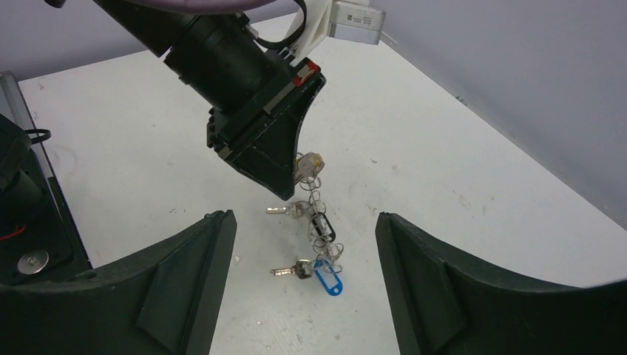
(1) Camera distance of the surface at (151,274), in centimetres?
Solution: 7.6 cm
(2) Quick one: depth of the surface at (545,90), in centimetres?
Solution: 58.5 cm
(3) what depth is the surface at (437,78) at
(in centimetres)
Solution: 72.9 cm
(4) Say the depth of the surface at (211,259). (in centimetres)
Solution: 11.6 cm
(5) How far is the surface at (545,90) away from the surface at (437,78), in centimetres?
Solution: 21.4 cm
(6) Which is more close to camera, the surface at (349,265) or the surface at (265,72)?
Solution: the surface at (265,72)
